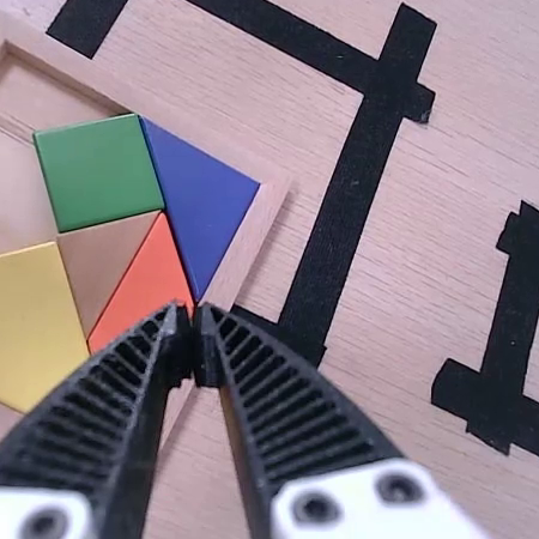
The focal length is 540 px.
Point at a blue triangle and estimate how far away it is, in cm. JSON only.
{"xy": [197, 200], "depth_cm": 18.7}
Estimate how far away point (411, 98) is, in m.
0.228
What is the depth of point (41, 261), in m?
0.170
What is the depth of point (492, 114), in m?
0.235
